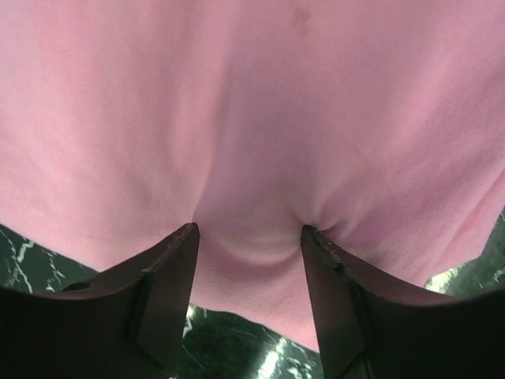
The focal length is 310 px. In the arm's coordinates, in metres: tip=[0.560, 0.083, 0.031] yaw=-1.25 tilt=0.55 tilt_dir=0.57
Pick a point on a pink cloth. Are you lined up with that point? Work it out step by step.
Pink cloth: at (255, 120)
Going straight down, the gripper lands at: (249, 232)
Offset right in the image: about 0.003 m
Offset up in the image: about 0.053 m
Image right, in the arm's axes = (cos(yaw), sin(yaw)) = (cos(-1.25), sin(-1.25)) = (0.315, -0.949)
Image up, in the arm's axes = (-sin(yaw), cos(yaw)) = (0.949, 0.315)
Move = offset right * image right + offset up * image up = 0.003 * (0.315, -0.949) + 0.053 * (0.949, 0.315) = (0.051, 0.014) m
New position = tip + move = (0.560, 0.083) + (0.051, 0.014) = (0.611, 0.097) m
Length of the move = sqrt(0.051^2 + 0.014^2) = 0.053 m
Lined up (within 0.02 m)? 0.053 >= 0.02, so no
